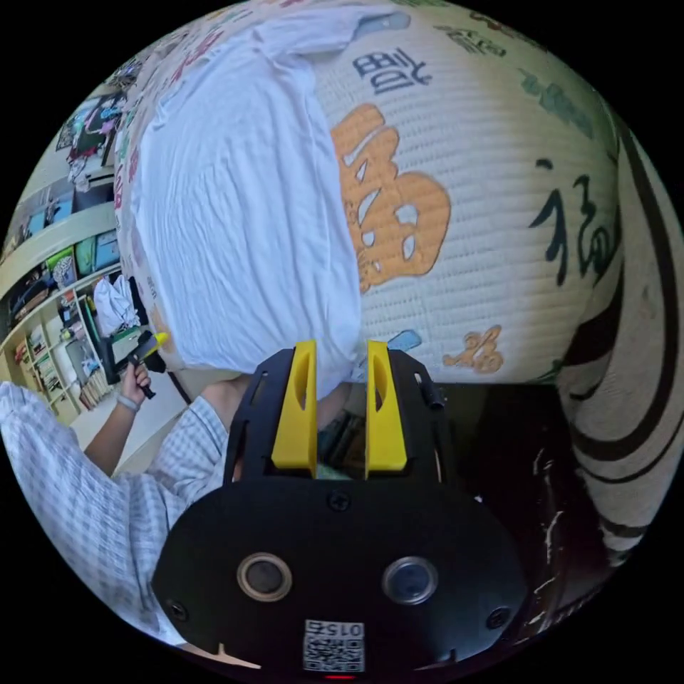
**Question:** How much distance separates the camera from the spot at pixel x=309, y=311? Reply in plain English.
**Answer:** The spot at pixel x=309, y=311 is at a depth of 8.3 inches.

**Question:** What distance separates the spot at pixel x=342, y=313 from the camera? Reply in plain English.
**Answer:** The spot at pixel x=342, y=313 lies at roughly 7.6 inches from the camera.

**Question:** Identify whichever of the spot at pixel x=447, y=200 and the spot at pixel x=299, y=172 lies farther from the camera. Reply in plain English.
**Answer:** From the camera's viewpoint, the farther of the spot at pixel x=447, y=200 and the spot at pixel x=299, y=172 is the spot at pixel x=299, y=172.

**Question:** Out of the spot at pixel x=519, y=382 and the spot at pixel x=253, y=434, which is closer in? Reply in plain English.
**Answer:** In the comparison between the spot at pixel x=519, y=382 and the spot at pixel x=253, y=434, the closer to the camera is the spot at pixel x=253, y=434.

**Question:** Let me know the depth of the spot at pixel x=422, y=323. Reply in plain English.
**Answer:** The spot at pixel x=422, y=323 lies at roughly 6.5 inches from the camera.

